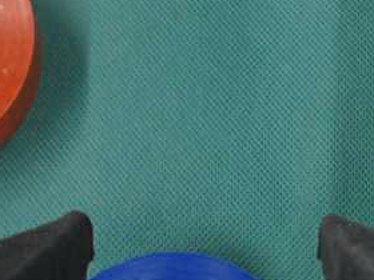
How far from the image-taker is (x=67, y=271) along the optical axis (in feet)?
0.467

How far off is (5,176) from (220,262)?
0.222 ft

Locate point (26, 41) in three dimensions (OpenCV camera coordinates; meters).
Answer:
(-0.043, -0.026, 0.240)

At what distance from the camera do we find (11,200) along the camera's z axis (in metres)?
0.248

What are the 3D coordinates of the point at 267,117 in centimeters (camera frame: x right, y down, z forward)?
(2.4, -0.7, 25.8)

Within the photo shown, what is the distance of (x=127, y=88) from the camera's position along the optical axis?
0.847ft

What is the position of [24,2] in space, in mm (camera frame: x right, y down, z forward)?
(-44, -38, 243)

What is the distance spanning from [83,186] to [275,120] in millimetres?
60

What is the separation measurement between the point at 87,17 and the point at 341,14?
7.7 centimetres

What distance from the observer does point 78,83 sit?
258 mm

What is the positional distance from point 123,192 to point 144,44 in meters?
0.045

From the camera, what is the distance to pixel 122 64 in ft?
0.853

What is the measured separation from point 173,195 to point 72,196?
29mm

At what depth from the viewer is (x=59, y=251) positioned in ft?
0.447

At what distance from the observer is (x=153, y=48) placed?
0.858 ft

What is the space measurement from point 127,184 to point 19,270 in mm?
134

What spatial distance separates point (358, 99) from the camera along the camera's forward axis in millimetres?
261

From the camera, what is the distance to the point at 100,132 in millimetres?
254
